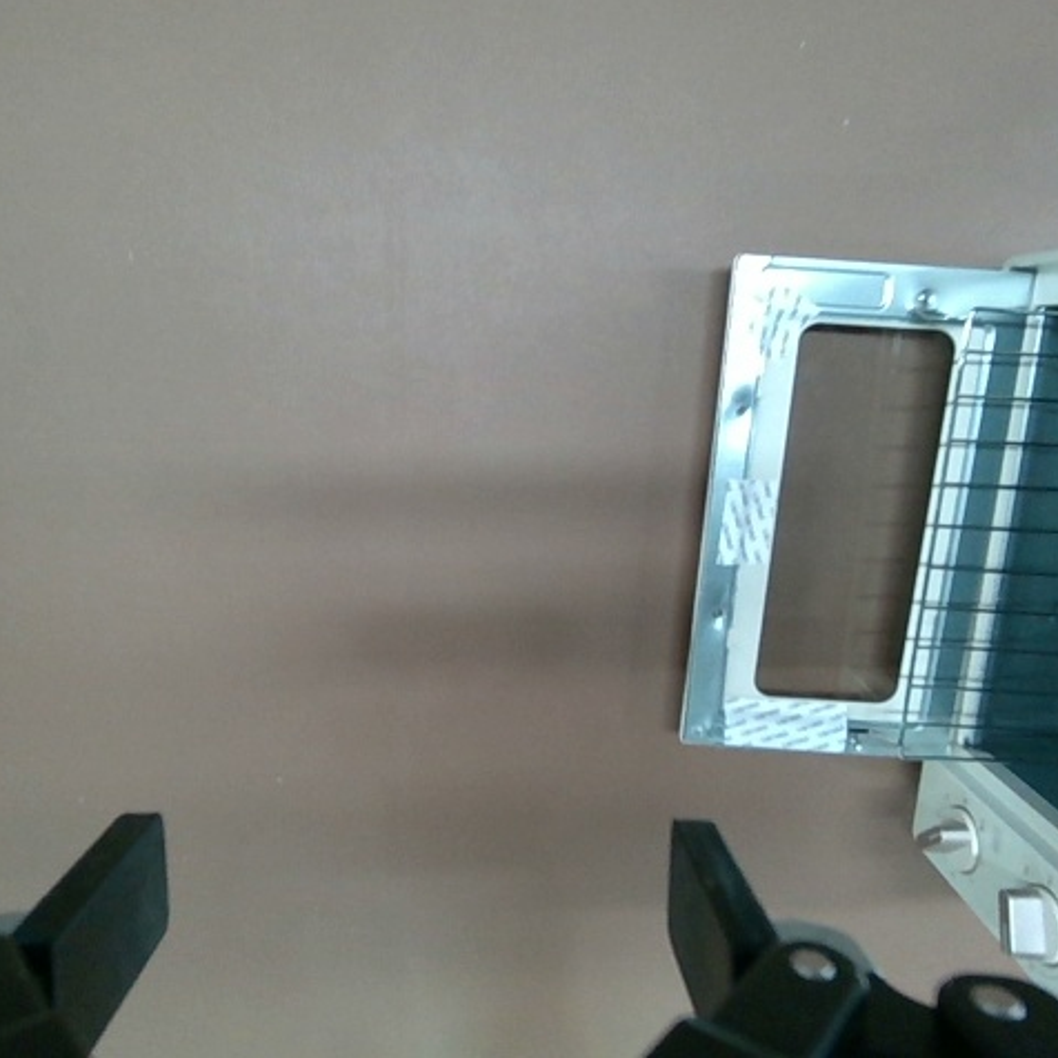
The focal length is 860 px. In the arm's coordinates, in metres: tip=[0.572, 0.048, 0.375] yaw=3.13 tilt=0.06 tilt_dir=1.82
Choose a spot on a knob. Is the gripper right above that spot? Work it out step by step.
Knob: pixel (1034, 919)
Going straight down, the gripper lands at: (464, 496)
Error right in the image ~ 0.274 m
Error up in the image ~ -0.188 m
Image right, in the arm's axes = (cos(yaw), sin(yaw)) = (cos(3.13), sin(3.13)) = (-1.000, 0.012)
Image up, in the arm's axes = (-sin(yaw), cos(yaw)) = (-0.012, -1.000)
Move = error right * image right + error up * image up = 0.274 * (-1.000, 0.012) + (-0.188) * (-0.012, -1.000) = (-0.272, 0.191) m
New position = tip + move = (0.572, 0.048) + (-0.272, 0.191) = (0.300, 0.239) m
Length of the move = sqrt((-0.272)**2 + 0.191**2) = 0.332 m
Lined up (within 0.02 m)? 0.332 >= 0.02, so no
